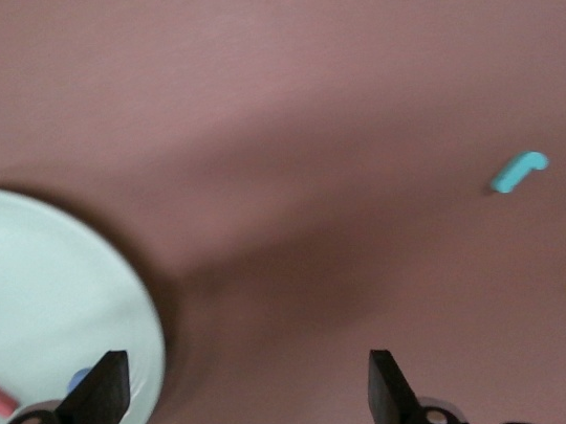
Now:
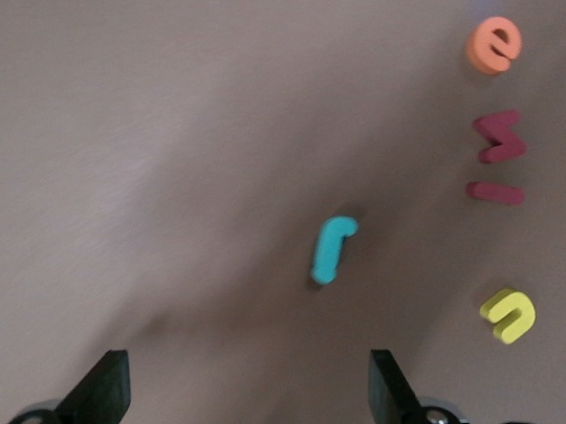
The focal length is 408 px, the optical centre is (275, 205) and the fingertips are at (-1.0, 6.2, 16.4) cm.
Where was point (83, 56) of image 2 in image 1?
out of view
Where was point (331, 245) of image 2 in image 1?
[520, 169]
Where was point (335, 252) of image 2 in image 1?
[520, 175]
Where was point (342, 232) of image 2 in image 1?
[533, 164]
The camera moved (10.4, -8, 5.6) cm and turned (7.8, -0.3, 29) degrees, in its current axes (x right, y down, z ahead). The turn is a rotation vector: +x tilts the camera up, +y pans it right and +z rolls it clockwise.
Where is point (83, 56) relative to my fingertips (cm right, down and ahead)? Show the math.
In image 1: out of view, so can't triangulate
Depth by eye ≈ 18.2 cm
Right of the camera ≈ -8.7 cm
Down from the camera ≈ -6.8 cm
Offset = (right, down, depth) − fingertips = (-8.7, -6.8, 18.2) − (-1.0, 6.2, 16.4) = (-7.7, -13.0, 1.8) cm
Between the fingers? no
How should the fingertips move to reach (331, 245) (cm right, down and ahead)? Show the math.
In image 1: (520, 169)
Lens distortion: small
Corrected for the turn = (520, 169) rotated by (-7.8, 0.3, -29) degrees = (484, 110)
Parallax in x = 484 − 331 = 153 px
Pixels from centre = 484 − 275 = 209 px
Depth = (focal length × move right − pixels from centre × move ahead) / parallax = (408 × 10.4 − 209 × 5.6) / 153 = (4243.2 − 1170.4) / 153 = 3072.8 / 153 = 20.1 cm
Right of the camera = (x − centre x) × depth / focal length = (331 − 275) × 20.1 / 408 = 2.8 cm
Down from the camera = (y − centre y) × depth / focal length = (245 − 205) × 20.1 / 408 = 2.0 cm
Offset = (right, down, depth) − fingertips = (2.8, 2.0, 20.1) − (-1.0, 6.2, 16.4) = (3.8, -4.2, 3.7) cm
Between the fingers? no
